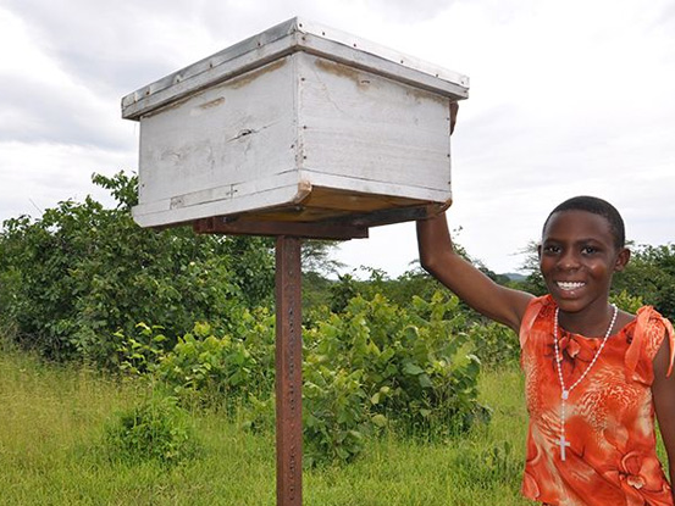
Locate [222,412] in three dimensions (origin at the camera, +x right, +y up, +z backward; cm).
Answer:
(-95, -133, -574)

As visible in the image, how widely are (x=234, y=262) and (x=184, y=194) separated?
24.8ft

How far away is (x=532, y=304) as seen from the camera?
2.23 meters

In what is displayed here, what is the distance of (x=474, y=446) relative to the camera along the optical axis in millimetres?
4923

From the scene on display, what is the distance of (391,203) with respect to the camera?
86.7 inches

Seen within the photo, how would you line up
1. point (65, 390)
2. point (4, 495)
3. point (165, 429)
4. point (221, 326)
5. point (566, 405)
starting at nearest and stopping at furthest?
point (566, 405), point (4, 495), point (165, 429), point (65, 390), point (221, 326)

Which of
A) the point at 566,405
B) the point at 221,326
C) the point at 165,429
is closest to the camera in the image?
the point at 566,405

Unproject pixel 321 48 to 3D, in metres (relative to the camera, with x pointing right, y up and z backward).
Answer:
(-0.04, 0.55, -1.85)

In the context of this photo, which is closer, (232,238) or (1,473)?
(1,473)

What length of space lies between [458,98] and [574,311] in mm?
791

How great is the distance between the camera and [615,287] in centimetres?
1668

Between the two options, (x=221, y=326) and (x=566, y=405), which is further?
(x=221, y=326)

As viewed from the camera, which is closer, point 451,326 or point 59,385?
point 451,326

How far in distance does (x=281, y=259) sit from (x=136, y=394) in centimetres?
428

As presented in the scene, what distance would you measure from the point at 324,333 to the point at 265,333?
1260 millimetres

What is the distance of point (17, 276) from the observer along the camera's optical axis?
9812 millimetres

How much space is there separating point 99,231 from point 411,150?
278 inches

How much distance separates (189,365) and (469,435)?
258cm

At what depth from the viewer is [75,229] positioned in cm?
864

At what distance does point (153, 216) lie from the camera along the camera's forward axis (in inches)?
94.8

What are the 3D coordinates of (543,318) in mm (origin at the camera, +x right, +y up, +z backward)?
(651, -208, -2162)

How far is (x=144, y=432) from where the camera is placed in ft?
15.8

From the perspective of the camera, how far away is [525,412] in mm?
6011
